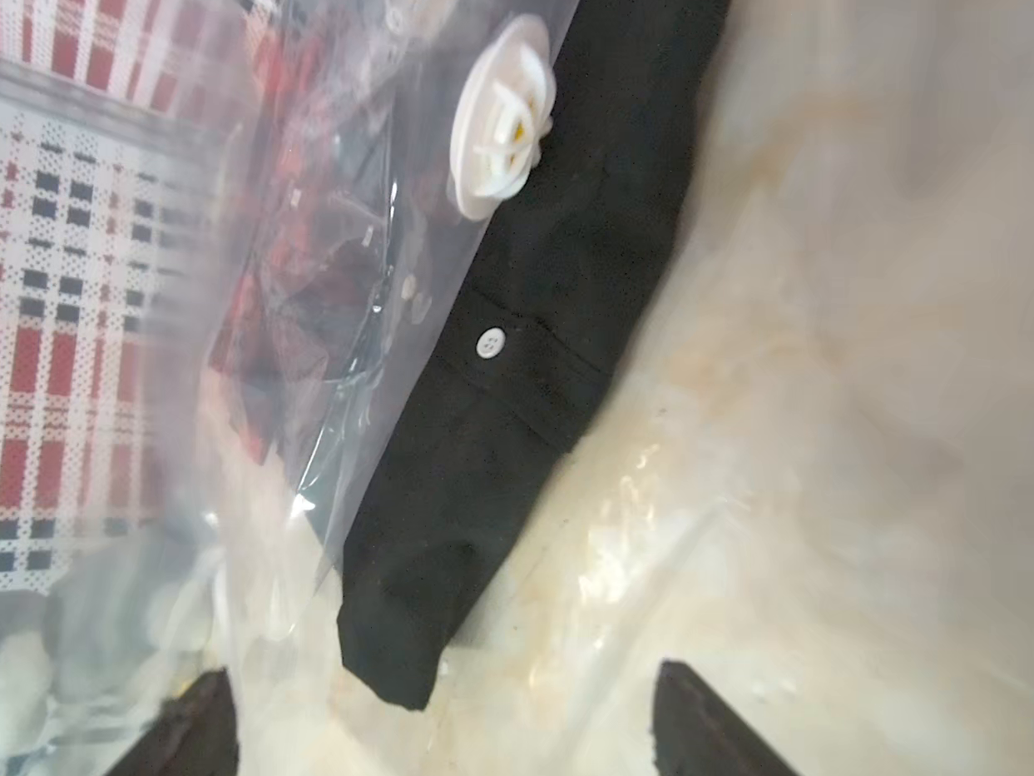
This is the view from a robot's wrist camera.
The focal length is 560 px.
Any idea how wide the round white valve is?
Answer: 2.8 cm.
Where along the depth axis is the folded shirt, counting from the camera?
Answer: 18.3 cm.
